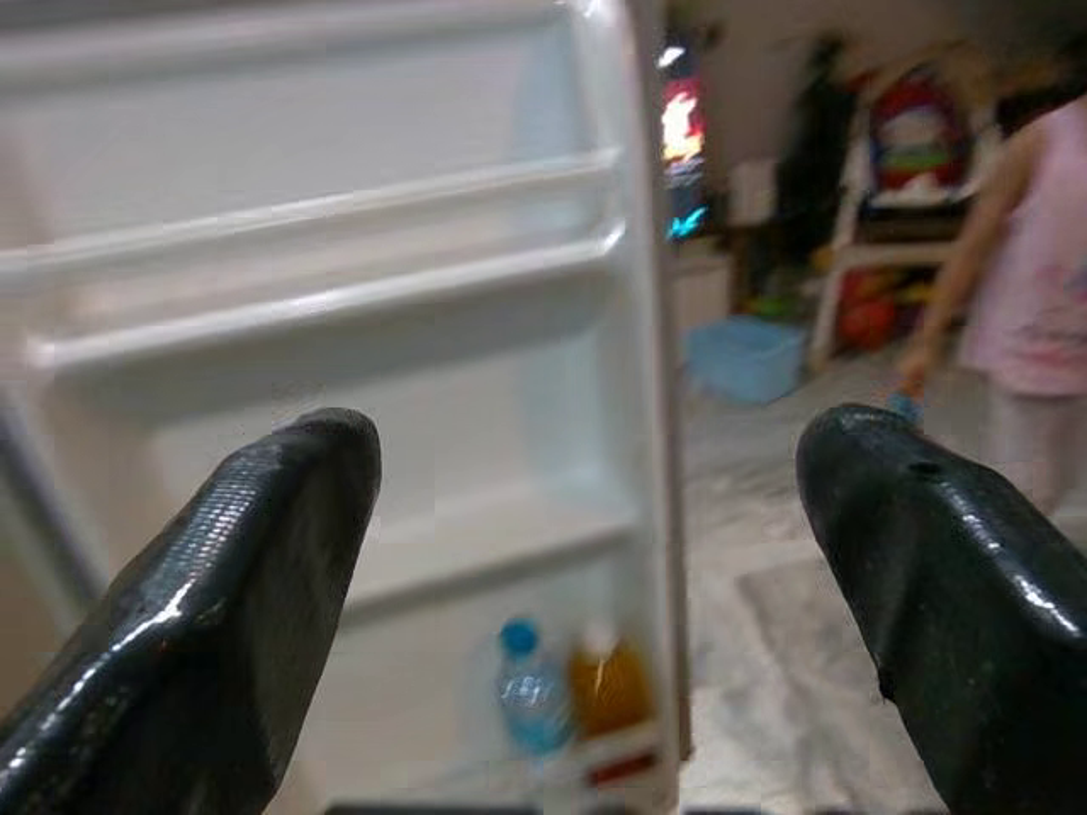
The length of the orange bottle near column 608, row 686 is what? A rough figure will do. around 97 mm
For a two-finger grasp, how wide is the orange bottle near column 608, row 686? A rough figure will do. around 63 mm
